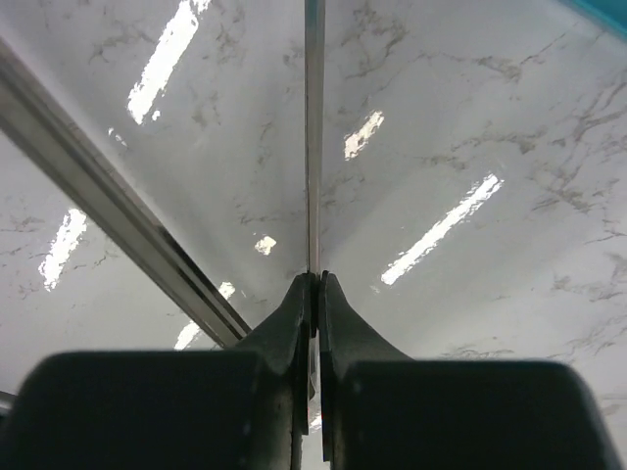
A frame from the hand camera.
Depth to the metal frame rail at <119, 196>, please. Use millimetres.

Looks like 128 mm.

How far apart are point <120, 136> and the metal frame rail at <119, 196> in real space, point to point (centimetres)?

They're about 2.0 cm apart.

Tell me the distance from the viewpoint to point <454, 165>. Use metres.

That's 0.138 m.

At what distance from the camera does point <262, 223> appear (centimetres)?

14.5 cm, roughly.

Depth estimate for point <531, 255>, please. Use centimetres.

Approximately 16.5 cm.

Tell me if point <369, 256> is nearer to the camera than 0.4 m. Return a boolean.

true

